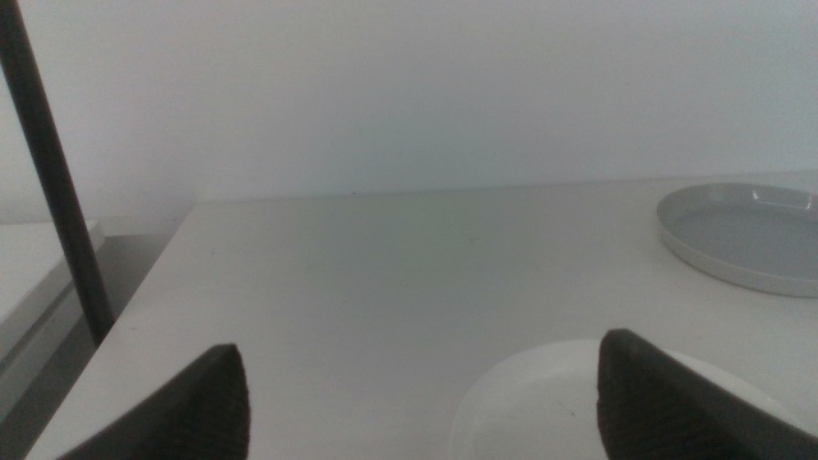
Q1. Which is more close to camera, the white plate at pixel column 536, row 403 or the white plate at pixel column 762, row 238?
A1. white plate at pixel column 536, row 403

